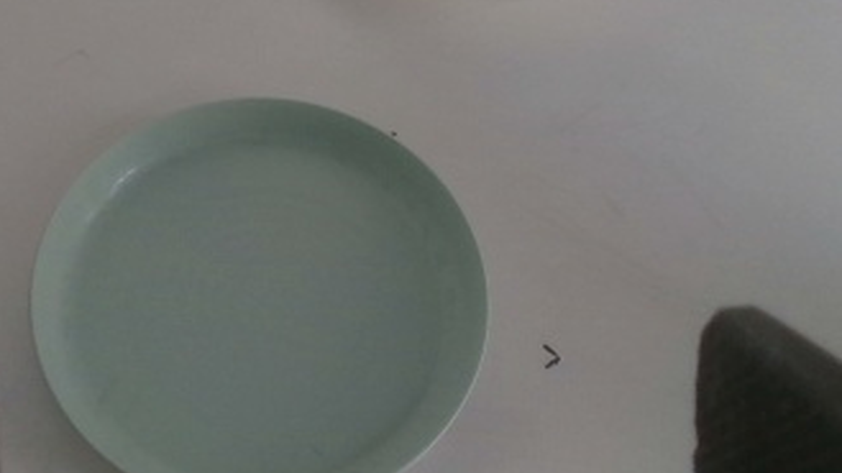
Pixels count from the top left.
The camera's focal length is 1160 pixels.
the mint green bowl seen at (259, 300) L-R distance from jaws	3 cm left
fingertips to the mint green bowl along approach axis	35 cm
